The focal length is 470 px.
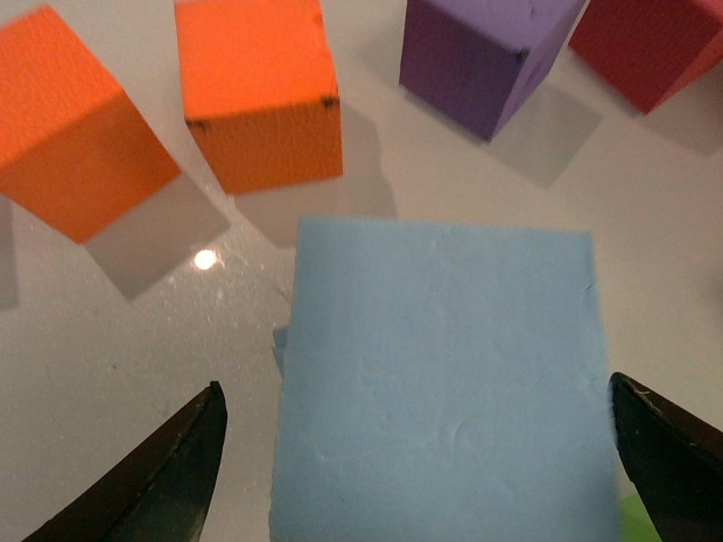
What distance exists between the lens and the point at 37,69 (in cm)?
17.2

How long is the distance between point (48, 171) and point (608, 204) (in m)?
0.247

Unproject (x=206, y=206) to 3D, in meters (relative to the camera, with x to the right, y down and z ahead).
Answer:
(-0.075, -0.031, 0.227)

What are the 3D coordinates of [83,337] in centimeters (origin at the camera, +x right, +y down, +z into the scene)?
(-12.4, 3.0, 20.5)

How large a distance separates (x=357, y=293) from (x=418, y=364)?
17 millimetres

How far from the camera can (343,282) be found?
0.089 meters

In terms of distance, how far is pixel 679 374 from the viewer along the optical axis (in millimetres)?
201

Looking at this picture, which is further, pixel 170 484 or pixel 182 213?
pixel 182 213

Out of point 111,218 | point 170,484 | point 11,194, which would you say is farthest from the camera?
point 111,218

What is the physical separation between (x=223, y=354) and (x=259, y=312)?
2.4cm

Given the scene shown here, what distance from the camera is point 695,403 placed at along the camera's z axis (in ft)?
0.647

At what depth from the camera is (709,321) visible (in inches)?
8.26

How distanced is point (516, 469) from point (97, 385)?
186 millimetres

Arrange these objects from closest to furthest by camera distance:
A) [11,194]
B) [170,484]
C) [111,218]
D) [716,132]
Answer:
[170,484] < [11,194] < [111,218] < [716,132]

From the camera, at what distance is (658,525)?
8.6 centimetres

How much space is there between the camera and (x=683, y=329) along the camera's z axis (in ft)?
0.684

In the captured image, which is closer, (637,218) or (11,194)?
(11,194)

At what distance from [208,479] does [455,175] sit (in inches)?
7.33

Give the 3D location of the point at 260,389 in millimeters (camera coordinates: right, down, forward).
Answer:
(-43, 51, 198)

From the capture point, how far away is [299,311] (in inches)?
3.42

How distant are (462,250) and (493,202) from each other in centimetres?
14.7

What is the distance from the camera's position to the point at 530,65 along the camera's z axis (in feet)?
0.648

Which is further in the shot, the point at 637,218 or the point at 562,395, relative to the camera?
the point at 637,218
